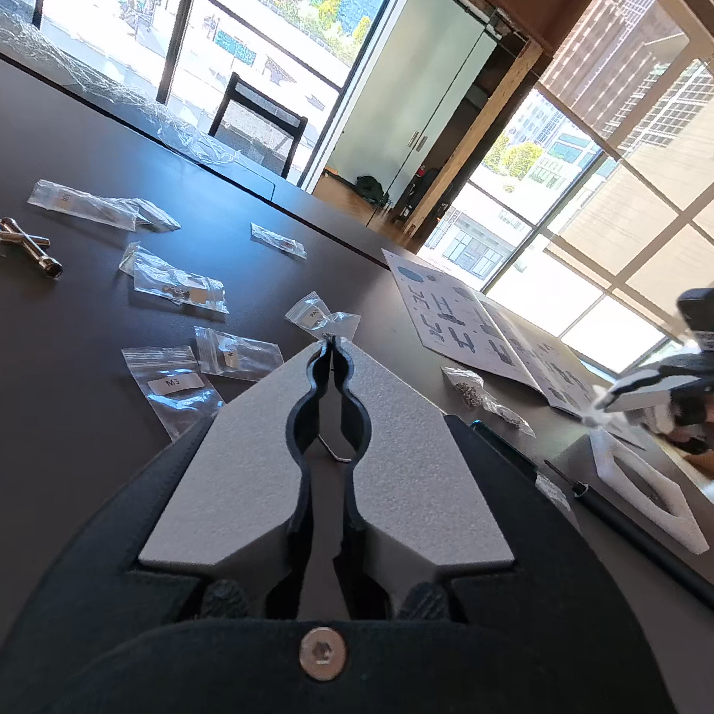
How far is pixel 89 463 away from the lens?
0.494ft

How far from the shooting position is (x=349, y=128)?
343.3 cm

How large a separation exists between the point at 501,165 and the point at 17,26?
3.762 metres

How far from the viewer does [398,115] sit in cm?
340.3

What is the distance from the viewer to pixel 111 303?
225 mm

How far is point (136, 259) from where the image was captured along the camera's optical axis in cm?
26.6

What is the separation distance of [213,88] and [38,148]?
3383 millimetres

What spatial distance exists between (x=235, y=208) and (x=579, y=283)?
15.330 feet

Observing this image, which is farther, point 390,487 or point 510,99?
point 510,99

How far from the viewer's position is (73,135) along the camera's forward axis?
0.364 m

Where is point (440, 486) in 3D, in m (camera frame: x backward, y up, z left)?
(-0.077, -0.026, -0.016)

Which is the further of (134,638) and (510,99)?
(510,99)

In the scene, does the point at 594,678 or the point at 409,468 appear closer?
the point at 594,678

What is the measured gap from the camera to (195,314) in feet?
0.859

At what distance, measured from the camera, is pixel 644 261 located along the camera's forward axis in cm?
428.3

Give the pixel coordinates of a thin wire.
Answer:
(331, 451)

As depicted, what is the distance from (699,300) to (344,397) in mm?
545

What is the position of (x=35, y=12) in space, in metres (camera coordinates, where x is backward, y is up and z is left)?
(-1.783, 1.534, 1.442)
